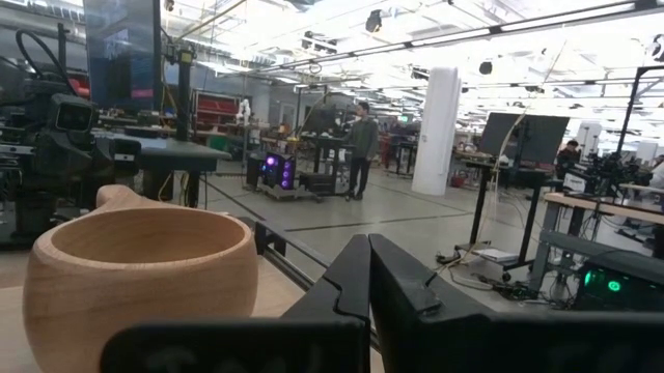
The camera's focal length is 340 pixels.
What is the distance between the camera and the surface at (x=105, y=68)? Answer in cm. Around 105.9 cm.
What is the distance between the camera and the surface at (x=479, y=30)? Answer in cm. Around 443.8 cm.
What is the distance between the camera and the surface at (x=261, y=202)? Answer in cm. Around 409.3 cm.
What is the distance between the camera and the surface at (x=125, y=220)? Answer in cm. Around 17.8 cm.
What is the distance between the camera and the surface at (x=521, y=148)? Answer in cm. Around 276.9 cm.
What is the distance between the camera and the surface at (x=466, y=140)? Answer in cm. Around 556.5 cm.
